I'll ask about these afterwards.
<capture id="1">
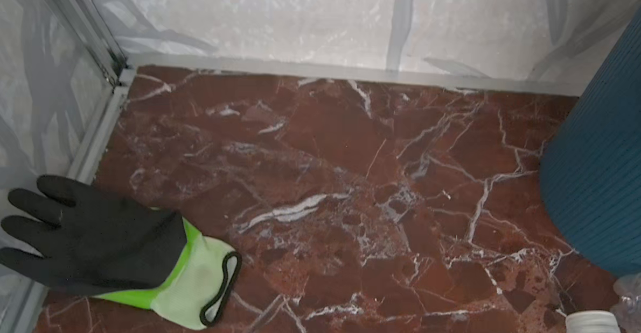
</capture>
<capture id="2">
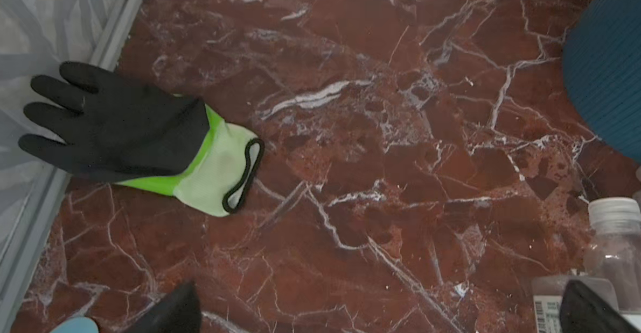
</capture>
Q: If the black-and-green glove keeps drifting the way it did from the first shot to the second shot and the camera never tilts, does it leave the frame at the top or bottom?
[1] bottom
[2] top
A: 2
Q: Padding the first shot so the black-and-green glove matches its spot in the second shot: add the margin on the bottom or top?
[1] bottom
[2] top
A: 1
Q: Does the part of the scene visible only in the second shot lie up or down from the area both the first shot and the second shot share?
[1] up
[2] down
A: 2
